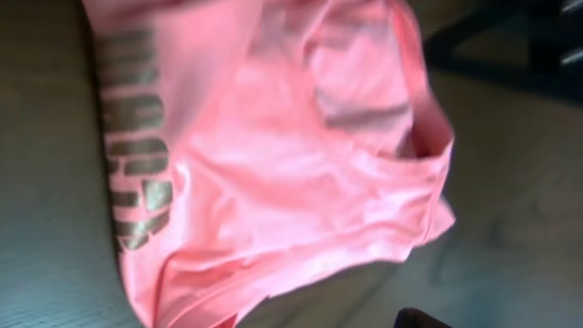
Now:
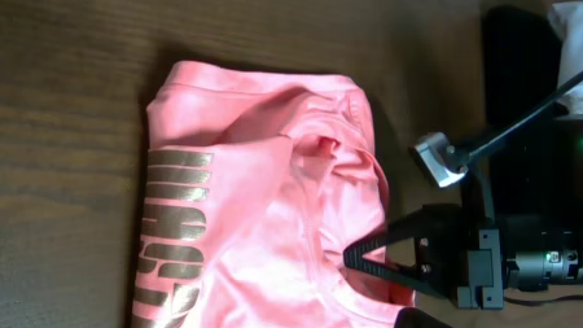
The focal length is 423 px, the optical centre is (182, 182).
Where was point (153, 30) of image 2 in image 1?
out of view
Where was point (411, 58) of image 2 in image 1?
out of view
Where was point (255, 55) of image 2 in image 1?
out of view
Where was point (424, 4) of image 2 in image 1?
out of view
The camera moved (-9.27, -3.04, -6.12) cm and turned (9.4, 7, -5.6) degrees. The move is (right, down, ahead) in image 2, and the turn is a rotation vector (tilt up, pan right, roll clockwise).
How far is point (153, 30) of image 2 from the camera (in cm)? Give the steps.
Same point in image 1: out of view, so can't triangulate
Estimated depth ≈ 28.4 cm
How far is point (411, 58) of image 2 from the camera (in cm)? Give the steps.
Same point in image 1: out of view, so can't triangulate
Estimated depth ≈ 45.5 cm
